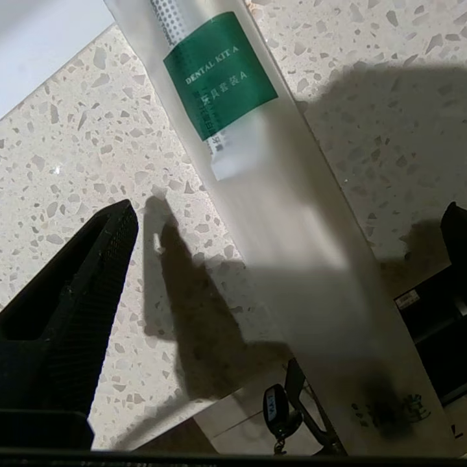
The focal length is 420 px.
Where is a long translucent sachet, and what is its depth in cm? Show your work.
Location: (256, 163)
Edges: (237, 248), (344, 194)
Apparent size = √((344 − 237)² + (248 − 194)²) = 120 px
Actual size ≈ 4.0 cm
Depth = focal length × actual size / apparent size = 420 × 4.0 / 120 = 14.0 cm
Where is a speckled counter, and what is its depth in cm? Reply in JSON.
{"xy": [36, 227], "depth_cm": 16.0}
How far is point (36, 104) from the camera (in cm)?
14.8
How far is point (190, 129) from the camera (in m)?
0.135
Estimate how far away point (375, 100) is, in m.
0.134
